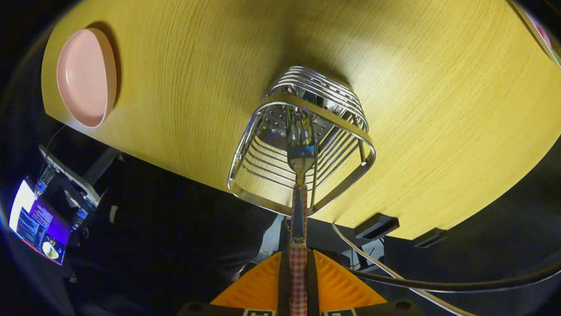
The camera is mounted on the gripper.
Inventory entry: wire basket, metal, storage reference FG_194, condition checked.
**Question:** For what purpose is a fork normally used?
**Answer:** Eating or picking up food

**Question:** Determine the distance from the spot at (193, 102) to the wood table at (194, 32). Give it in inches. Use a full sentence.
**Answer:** The distance from the spot at (193, 102) to the wood table at (194, 32) is 4.1 inches.

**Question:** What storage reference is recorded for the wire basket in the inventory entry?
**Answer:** FG_194

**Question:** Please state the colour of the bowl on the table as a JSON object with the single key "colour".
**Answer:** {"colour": "pink"}

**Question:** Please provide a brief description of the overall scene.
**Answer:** A fork extends from between the orange fingers of a gripper over a metal wire basket on a light wooden table. A pink bowl stands near one corner of the table. The surroundings are dark, with a lit screen visible to one side.

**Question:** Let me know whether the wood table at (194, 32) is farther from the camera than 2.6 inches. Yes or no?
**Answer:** yes

